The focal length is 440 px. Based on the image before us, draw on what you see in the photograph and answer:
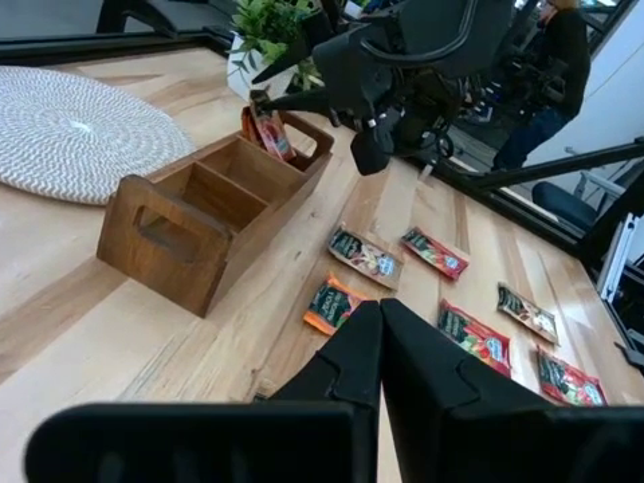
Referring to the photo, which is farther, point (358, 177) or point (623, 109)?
point (623, 109)

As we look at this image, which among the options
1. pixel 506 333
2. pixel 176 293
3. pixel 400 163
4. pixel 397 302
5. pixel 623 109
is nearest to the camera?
pixel 397 302

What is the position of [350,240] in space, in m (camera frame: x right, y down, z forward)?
(0.029, -0.001, 0.428)

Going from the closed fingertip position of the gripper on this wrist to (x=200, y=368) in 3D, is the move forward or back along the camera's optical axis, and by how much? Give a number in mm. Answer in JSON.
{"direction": "forward", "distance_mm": 140}

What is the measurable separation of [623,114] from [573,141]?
0.372 m

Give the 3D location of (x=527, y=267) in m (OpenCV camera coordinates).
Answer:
(0.291, 0.037, 0.598)

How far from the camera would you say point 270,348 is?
28.2cm

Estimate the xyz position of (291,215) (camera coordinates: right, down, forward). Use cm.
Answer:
(-2.7, -2.4, 40.3)

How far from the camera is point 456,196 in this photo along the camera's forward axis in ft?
2.320

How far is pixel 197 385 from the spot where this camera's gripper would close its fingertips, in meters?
0.165

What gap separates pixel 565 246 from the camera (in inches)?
29.36

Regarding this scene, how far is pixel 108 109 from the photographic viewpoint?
40.9 cm

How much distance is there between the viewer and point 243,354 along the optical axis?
10.58 inches

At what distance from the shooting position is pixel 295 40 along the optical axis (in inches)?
14.27

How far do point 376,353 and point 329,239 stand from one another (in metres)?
0.345

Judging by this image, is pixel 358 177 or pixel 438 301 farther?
pixel 358 177

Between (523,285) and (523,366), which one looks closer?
(523,366)

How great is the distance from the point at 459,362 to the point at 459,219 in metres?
0.587

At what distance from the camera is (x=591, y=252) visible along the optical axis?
0.730 m

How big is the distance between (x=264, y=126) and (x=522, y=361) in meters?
0.325

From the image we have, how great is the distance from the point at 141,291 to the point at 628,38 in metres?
3.644

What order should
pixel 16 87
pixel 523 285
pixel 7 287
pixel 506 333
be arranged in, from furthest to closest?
pixel 523 285 > pixel 506 333 > pixel 16 87 > pixel 7 287

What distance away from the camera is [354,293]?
0.366m

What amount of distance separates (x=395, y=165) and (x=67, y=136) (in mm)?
466

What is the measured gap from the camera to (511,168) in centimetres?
75.1

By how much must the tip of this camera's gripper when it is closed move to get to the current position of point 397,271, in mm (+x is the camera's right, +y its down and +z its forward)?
(59, 9, 315)

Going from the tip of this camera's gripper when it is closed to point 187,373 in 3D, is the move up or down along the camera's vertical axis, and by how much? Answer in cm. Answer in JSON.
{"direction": "down", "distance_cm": 5.3}
